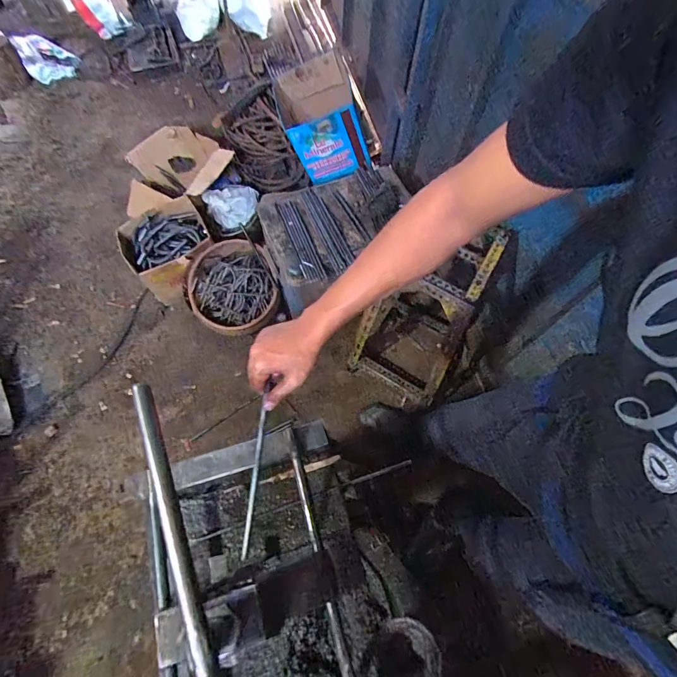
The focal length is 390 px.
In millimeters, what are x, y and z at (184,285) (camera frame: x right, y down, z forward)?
(-559, -192, 1407)

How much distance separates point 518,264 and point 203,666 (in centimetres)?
105.3

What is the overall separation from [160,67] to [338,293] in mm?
2425

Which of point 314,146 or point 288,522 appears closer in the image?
point 288,522

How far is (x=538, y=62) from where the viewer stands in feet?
3.073

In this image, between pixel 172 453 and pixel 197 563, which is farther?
pixel 172 453

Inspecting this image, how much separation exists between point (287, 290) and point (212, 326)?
311mm

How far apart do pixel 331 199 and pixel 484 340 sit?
0.713m

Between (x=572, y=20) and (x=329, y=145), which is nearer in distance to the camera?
(x=572, y=20)

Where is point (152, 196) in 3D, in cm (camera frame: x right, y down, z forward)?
(-76.7, -58.5, 159.5)

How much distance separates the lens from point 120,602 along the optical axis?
42.94 inches

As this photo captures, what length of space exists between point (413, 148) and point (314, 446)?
1.278 meters

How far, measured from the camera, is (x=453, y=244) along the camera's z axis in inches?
16.72

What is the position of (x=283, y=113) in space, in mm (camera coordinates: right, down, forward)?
(-225, -915, 1576)

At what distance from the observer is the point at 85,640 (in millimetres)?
1050

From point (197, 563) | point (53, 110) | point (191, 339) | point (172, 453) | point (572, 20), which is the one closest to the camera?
point (197, 563)

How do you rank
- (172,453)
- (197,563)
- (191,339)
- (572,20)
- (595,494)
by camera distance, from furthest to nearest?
(191,339) > (172,453) > (572,20) > (197,563) > (595,494)

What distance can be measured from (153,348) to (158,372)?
0.097m

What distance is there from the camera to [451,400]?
143.3cm

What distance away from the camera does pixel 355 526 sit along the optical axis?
3.883 feet

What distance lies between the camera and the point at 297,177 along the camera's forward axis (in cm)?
178.6

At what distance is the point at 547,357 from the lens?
1.027 m

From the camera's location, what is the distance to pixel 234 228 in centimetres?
151.4
